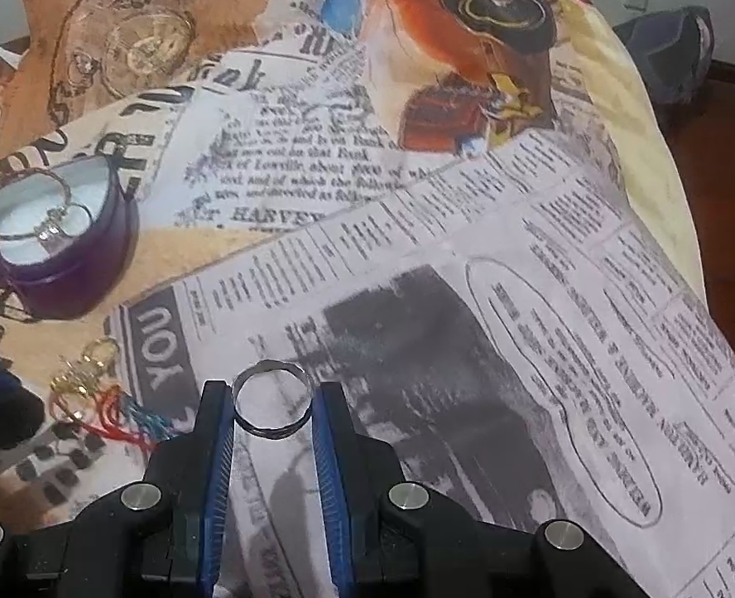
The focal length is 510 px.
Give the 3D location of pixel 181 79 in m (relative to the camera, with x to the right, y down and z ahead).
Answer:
(-0.156, -0.192, 0.394)

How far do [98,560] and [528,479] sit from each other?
5.27 inches

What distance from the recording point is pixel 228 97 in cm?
31.6

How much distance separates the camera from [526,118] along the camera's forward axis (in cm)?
30.5

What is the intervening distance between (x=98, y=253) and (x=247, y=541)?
15.7 cm

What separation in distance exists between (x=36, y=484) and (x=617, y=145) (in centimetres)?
51.0

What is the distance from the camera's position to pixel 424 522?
0.078 metres

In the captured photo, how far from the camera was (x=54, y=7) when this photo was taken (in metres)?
0.501

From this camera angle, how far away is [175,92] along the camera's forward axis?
337 mm

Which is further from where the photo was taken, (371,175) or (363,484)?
(371,175)

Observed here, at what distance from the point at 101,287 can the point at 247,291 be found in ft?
0.248

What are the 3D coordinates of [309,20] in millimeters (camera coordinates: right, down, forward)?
(-50, -289, 476)

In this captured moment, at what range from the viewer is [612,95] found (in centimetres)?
48.0

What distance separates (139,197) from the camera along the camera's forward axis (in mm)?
280

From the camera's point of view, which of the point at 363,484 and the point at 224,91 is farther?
the point at 224,91

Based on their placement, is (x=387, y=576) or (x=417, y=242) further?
(x=417, y=242)

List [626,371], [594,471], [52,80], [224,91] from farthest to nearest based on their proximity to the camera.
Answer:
[52,80]
[224,91]
[626,371]
[594,471]

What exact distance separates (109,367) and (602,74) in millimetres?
555

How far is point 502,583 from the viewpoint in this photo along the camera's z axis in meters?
0.070

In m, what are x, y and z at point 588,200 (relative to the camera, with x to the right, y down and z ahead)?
(0.118, -0.049, 0.249)

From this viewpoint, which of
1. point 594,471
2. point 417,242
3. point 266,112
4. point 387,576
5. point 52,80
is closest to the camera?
point 387,576

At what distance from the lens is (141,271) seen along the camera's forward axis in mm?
236

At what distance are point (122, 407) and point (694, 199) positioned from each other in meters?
1.366
